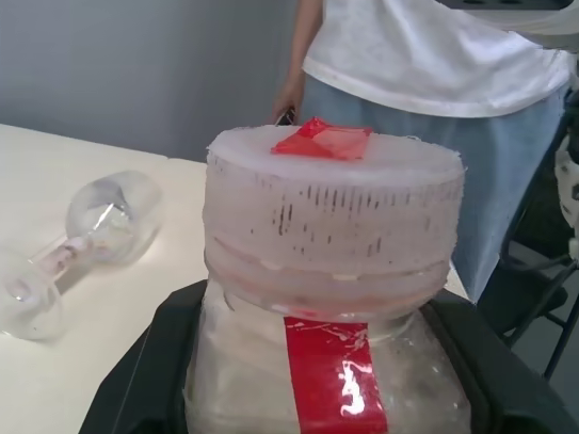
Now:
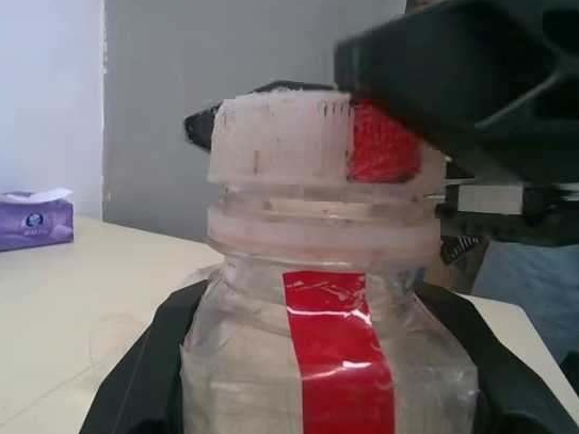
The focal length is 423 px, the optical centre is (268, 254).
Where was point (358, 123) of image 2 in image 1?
moved
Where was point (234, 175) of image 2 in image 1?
moved
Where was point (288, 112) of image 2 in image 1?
moved
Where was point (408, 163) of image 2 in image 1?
moved
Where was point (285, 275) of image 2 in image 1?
moved
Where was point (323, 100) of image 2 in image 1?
moved
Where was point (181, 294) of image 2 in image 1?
on the gripper
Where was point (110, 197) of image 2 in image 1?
out of view
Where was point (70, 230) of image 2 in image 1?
out of view
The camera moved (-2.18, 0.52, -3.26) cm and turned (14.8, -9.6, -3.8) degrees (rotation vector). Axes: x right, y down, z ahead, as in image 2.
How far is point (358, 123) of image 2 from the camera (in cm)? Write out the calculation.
Same point in image 1: it moved, so can't triangulate
Depth by eye ≈ 6.0 cm
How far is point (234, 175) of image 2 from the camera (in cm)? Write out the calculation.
Same point in image 1: it moved, so can't triangulate
Depth by eye ≈ 6.5 cm
